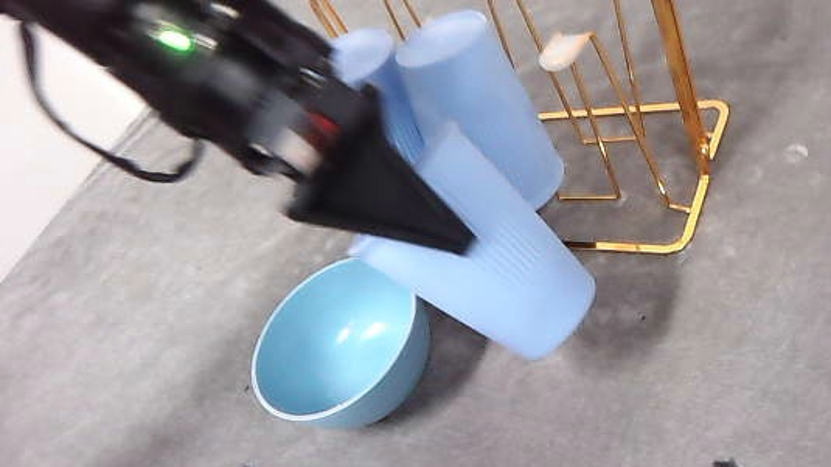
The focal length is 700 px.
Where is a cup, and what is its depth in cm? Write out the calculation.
Location: (519, 287)
Endpoints: (445, 311), (527, 204)
Size in pixels = sqrt((527 - 445)^2 + (311 - 204)^2) = 135 px
Physical size ≈ 6.1 cm
Distance = focal length * physical size / size in pixels = 700 * 6.1 / 135 = 31.6 cm
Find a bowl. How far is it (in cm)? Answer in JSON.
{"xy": [339, 357], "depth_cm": 48.0}
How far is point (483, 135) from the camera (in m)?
0.40
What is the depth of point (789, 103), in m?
0.45
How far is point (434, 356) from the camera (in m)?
0.47
